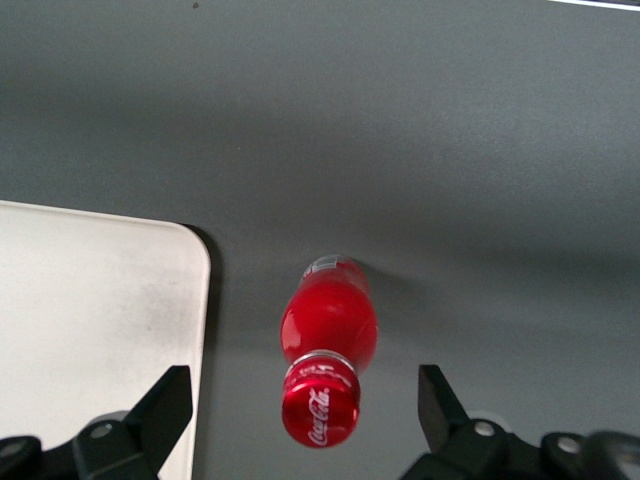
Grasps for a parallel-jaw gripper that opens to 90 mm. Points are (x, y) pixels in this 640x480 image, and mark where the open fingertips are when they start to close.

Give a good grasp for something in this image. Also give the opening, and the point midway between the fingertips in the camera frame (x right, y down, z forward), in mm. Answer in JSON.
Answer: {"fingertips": [[262, 368], [383, 373]], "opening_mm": 49, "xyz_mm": [-1, 53, 157]}

